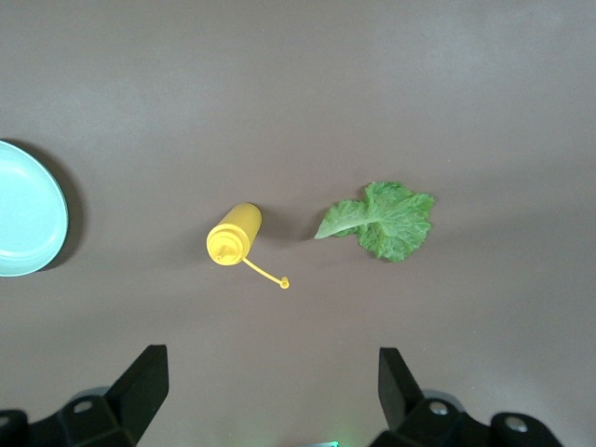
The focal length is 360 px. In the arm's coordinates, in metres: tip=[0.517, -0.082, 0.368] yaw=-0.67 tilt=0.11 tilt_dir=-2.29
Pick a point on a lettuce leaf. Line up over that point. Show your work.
Lettuce leaf: pixel (386, 218)
Where the gripper would land: (291, 209)
Error right in the image ≈ 0.135 m
Error up in the image ≈ -0.011 m
Image right, in the arm's axes = (cos(yaw), sin(yaw)) = (cos(-0.67), sin(-0.67)) = (0.784, -0.621)
Image up, in the arm's axes = (-sin(yaw), cos(yaw)) = (0.621, 0.784)
Move = error right × image right + error up × image up = 0.135 × (0.784, -0.621) + (-0.011) × (0.621, 0.784) = (0.099, -0.092) m
Target = tip + move = (0.517, -0.082) + (0.099, -0.092) = (0.616, -0.174) m
Distance to move = √(0.099² + (-0.092)²) = 0.135 m
Lined up before the move (within 0.02 m)? 0.135 ≥ 0.02, so no
